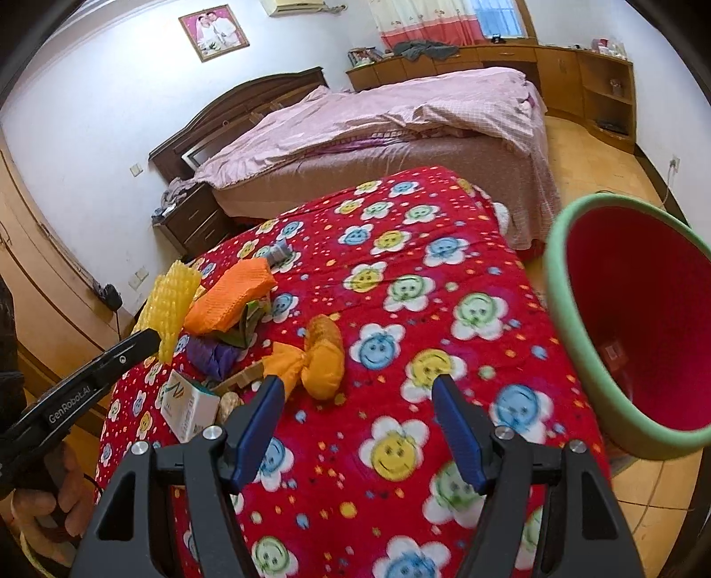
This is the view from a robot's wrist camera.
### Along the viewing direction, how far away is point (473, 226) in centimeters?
~22.8 cm.

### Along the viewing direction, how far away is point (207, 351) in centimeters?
~21.8 cm.

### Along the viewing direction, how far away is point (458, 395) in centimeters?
~9.7 cm.

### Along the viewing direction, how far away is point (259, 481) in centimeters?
~15.1 cm.

